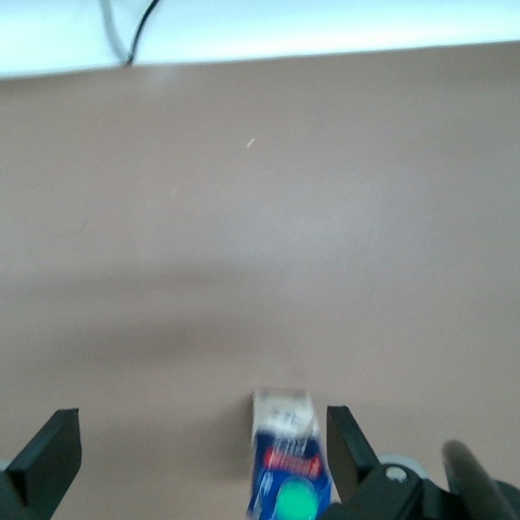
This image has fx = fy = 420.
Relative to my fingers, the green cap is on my right.
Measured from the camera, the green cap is 38.5cm away.
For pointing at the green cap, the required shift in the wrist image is down.
